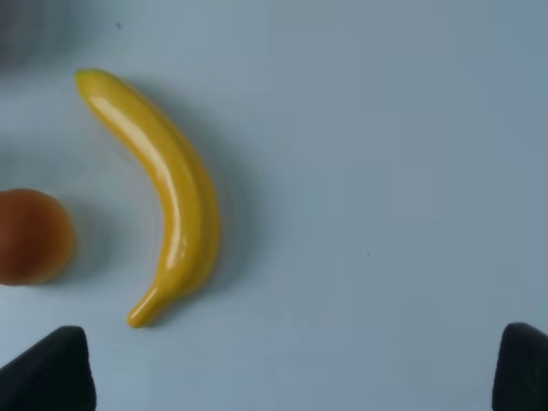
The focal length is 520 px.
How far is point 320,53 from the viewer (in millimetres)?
416

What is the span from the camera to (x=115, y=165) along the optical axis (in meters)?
0.41

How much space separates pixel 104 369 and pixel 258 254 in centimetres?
13.2

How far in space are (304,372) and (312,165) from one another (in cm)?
14.8

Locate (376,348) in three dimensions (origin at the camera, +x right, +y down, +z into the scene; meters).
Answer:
(0.070, 0.098, 0.359)

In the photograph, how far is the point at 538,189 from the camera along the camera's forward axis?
1.248 feet

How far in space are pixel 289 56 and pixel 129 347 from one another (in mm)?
249

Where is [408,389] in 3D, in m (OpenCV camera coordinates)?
(0.090, 0.123, 0.352)

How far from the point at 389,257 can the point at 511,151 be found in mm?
120

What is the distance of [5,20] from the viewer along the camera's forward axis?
1.464 feet

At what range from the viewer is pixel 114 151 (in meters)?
0.41

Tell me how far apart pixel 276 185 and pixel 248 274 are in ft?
0.23

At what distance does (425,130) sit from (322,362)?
0.19 meters

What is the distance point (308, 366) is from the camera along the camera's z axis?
0.36 m

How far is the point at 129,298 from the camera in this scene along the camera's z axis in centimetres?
37.9

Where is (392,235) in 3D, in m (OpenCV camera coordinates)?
(0.085, 0.022, 0.378)

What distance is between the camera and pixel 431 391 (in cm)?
35.1

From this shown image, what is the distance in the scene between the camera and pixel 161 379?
36.3 cm
